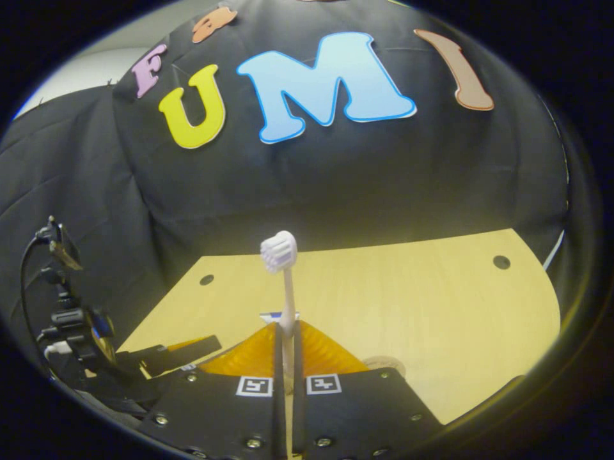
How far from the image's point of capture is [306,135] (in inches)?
16.80

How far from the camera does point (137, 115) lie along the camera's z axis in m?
0.491

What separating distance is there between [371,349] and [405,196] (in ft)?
1.256

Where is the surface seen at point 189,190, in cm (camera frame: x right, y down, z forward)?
(-39.7, -15.7, 60.9)

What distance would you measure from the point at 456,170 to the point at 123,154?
1223 mm

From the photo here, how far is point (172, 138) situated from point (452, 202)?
0.871 meters

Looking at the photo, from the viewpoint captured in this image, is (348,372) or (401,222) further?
(401,222)

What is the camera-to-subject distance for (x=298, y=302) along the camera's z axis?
1.444ft

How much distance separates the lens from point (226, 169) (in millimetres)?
537

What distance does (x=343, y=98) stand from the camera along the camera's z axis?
354 mm

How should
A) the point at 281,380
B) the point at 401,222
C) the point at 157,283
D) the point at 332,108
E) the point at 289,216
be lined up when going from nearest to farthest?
the point at 281,380 → the point at 332,108 → the point at 401,222 → the point at 289,216 → the point at 157,283

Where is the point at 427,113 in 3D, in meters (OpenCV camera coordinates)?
(0.271, -0.287, 0.319)

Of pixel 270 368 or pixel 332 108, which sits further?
pixel 332 108

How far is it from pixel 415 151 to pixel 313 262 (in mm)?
420

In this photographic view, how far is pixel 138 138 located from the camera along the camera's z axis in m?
0.548

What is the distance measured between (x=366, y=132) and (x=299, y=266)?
1.399 ft

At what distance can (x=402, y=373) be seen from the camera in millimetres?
225

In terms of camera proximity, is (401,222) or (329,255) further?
(329,255)

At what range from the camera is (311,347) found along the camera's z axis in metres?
0.101

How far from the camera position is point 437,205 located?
43.8 centimetres

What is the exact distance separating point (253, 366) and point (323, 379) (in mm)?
36

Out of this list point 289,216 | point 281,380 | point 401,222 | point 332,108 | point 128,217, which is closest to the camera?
point 281,380

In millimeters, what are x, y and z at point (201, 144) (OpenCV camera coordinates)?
(-315, -301, 517)
